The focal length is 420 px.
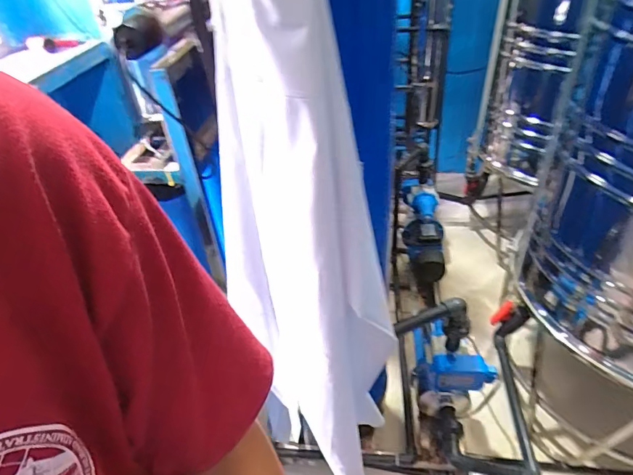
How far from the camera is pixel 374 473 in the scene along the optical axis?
125.7cm

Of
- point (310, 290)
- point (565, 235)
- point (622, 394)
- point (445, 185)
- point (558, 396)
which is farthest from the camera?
point (445, 185)

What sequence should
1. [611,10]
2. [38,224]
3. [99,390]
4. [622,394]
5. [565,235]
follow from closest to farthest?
[38,224], [99,390], [611,10], [565,235], [622,394]

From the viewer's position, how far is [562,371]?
1.468m

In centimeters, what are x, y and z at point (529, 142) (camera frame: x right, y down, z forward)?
(74.9, -33.3, 147.1)

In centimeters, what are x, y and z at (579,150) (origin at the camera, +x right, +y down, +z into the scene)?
(58.6, -19.3, 93.2)

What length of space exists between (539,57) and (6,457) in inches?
62.32

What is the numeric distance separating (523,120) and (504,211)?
0.712 meters

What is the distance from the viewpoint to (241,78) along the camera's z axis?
48.4cm

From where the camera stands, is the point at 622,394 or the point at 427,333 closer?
the point at 427,333

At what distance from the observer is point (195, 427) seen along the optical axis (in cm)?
25.5

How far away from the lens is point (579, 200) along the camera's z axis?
966 mm

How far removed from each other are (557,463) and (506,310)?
451 millimetres

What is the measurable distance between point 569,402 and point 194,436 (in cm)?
159.2

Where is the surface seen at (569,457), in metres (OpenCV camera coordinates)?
(0.715, 0.620, 1.183)

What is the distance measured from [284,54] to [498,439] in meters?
1.366

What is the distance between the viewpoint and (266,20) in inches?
15.40

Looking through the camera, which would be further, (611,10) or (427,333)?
(427,333)

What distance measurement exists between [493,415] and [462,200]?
3.098 feet

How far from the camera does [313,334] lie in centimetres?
66.8

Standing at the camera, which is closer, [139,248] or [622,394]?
[139,248]

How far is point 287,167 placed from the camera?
0.505 meters

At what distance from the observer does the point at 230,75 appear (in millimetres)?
495
